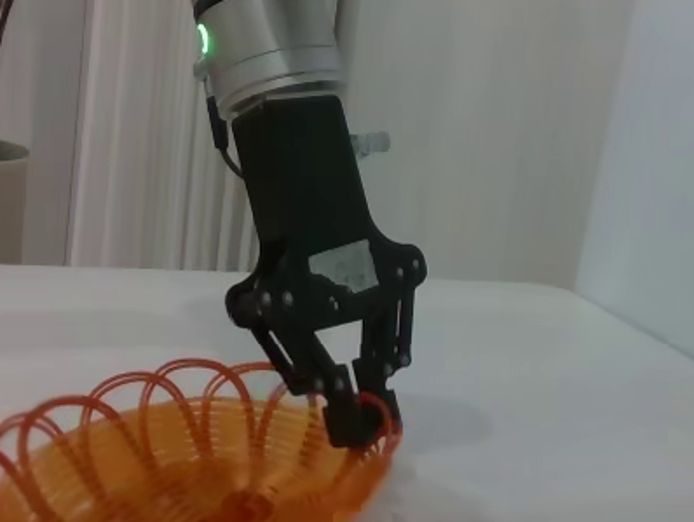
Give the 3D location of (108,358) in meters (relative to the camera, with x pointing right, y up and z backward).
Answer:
(-0.137, -0.056, -0.614)

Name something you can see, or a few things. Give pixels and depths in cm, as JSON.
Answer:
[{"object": "basket", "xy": [170, 519], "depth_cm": 43.8}]

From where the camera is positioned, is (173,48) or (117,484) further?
(173,48)

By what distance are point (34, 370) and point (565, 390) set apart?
0.322 metres

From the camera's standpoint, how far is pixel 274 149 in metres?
0.408

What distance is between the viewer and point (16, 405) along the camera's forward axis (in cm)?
53.7

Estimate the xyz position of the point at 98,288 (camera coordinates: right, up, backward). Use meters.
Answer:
(-0.174, -0.019, -0.741)

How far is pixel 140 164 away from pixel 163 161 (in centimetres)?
3.9

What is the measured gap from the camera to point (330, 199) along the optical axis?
41.4 cm

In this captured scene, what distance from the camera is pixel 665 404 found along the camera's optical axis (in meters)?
0.674

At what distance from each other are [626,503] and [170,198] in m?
1.390

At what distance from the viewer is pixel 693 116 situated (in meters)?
0.809

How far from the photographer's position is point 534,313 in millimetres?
839

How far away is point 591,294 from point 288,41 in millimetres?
574

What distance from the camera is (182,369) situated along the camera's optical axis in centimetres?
60.2

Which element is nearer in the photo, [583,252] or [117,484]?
[117,484]

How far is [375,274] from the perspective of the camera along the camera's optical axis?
421 mm

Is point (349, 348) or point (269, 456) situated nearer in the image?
point (269, 456)
